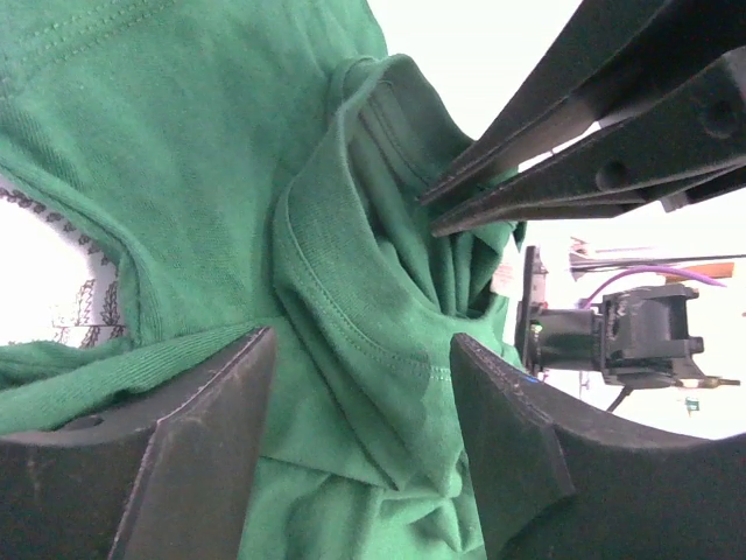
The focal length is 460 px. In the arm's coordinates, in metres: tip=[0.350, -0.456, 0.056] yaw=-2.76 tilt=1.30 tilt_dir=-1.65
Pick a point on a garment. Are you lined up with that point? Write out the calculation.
Garment: pixel (241, 148)
Going straight down, the gripper lands at: (349, 339)
Error right in the picture: about -0.028 m
Error up in the picture: about 0.062 m
Picture right, in the arm's axes = (cos(yaw), sin(yaw)) = (cos(-2.76), sin(-2.76)) = (-0.928, -0.372)
Picture up, in the arm's axes = (-sin(yaw), cos(yaw)) = (0.372, -0.928)
Move = error right * picture right + error up * picture up = -0.028 * (-0.928, -0.372) + 0.062 * (0.372, -0.928) = (0.049, -0.047) m
Goal = tip + move = (0.350, -0.456) + (0.049, -0.047) = (0.399, -0.503) m
Distance to move = sqrt(0.049^2 + (-0.047)^2) = 0.068 m
Lined up (within 0.02 m)? 0.068 >= 0.02, so no
